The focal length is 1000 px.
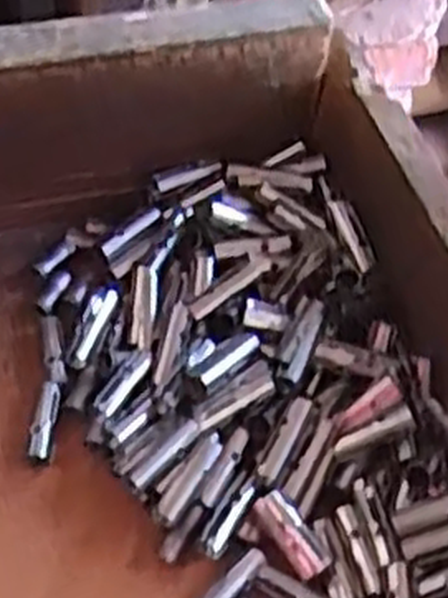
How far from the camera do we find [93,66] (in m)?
0.434

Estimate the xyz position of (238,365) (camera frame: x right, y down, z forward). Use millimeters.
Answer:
(6, 28, 424)

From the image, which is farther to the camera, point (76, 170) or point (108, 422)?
point (76, 170)

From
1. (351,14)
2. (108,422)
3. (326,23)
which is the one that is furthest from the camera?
(351,14)

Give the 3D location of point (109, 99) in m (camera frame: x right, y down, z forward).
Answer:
(-0.051, -0.089, 0.453)

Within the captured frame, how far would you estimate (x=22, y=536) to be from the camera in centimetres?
40.8

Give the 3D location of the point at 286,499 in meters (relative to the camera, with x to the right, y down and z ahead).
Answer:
(0.025, 0.081, 0.403)

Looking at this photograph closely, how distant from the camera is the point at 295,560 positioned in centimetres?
39.3

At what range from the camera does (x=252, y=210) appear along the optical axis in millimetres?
484

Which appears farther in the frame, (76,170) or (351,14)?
(351,14)

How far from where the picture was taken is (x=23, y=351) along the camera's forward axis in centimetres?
46.3

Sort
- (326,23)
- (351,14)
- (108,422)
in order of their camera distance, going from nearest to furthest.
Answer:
(108,422) → (326,23) → (351,14)

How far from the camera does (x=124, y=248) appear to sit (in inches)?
18.91

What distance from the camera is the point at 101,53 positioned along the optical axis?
0.433m

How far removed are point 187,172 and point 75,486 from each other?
166 mm

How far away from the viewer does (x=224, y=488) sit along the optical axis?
1.336 feet

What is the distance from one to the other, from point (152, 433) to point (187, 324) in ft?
0.174

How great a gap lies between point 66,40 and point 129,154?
7.5 cm

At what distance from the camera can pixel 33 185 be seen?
1.586 feet

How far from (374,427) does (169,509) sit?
95 millimetres

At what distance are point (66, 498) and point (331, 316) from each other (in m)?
0.138

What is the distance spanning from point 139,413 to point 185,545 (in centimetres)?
5.8
